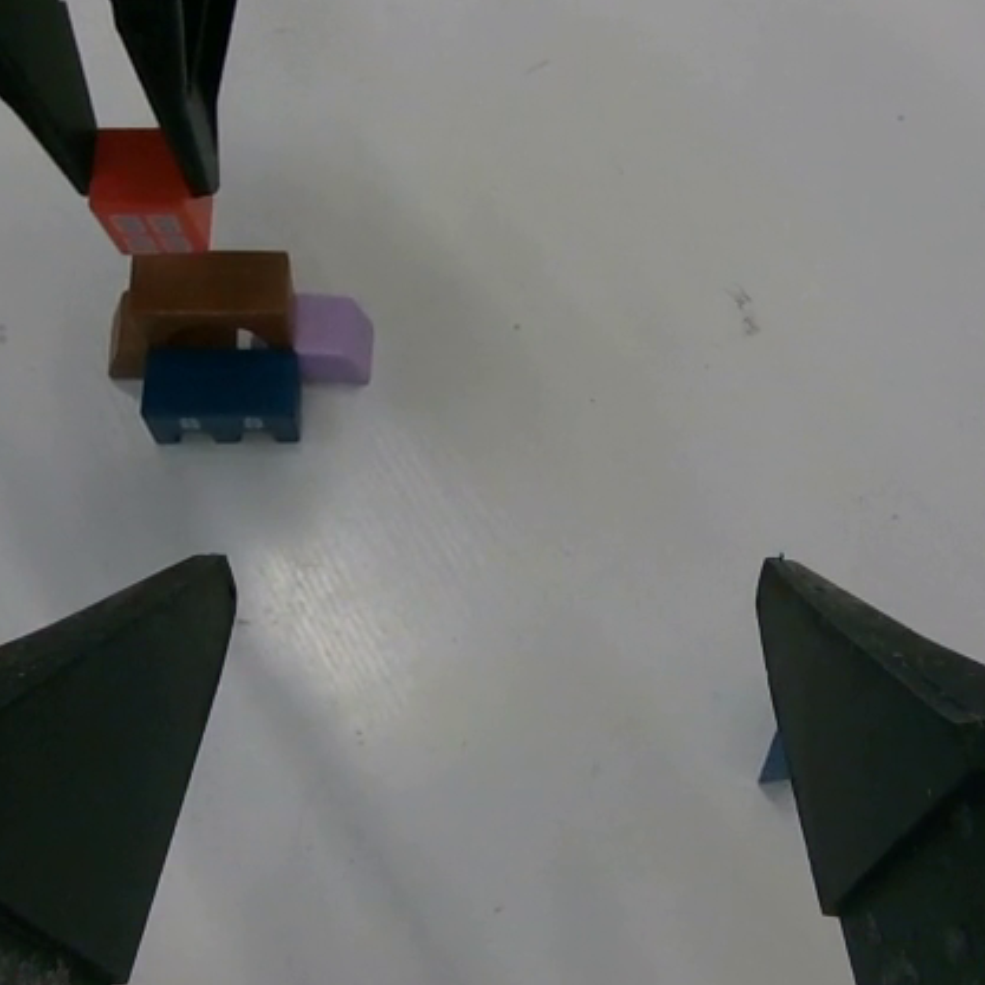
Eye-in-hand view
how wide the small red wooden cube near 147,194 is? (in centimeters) about 2.9 cm
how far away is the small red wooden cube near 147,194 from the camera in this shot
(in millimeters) about 286 mm
